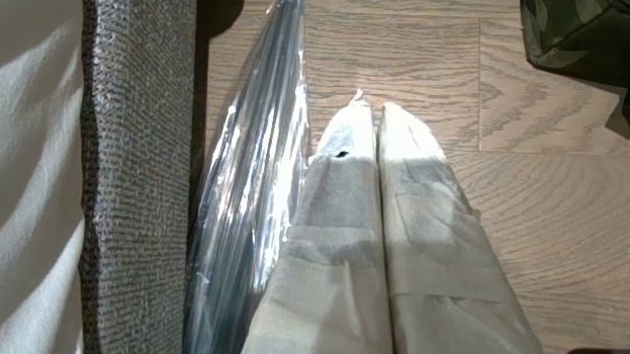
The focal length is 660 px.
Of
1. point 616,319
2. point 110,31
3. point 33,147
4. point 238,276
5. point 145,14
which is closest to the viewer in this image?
point 33,147

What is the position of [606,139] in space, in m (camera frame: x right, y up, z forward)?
(0.281, 0.037, 0.634)

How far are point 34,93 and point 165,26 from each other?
182 mm

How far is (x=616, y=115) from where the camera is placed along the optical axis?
0.635 metres

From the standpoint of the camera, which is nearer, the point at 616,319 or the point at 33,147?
the point at 33,147

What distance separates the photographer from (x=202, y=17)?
0.653 m

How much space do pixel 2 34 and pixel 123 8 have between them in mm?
115

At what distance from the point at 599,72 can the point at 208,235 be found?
1.293 feet

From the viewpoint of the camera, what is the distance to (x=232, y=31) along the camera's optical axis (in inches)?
25.67

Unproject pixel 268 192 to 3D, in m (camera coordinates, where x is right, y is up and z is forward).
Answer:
(-0.043, -0.014, 0.604)

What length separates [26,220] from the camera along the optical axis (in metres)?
0.245

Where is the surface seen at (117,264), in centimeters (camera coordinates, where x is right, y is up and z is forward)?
(-10.2, -4.5, 34.1)

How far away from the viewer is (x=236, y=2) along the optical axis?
654 mm

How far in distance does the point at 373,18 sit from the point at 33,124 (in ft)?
1.487

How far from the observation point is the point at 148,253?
39.3 cm

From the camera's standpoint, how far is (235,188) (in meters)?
0.601

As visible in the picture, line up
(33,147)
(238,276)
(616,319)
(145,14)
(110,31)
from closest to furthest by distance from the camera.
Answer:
1. (33,147)
2. (110,31)
3. (145,14)
4. (238,276)
5. (616,319)

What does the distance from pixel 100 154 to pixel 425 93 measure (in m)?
0.390

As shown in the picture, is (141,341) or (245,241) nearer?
(141,341)

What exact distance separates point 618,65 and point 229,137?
1.181ft

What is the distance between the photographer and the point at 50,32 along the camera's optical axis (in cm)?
26.4

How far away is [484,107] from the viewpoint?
63.9 cm
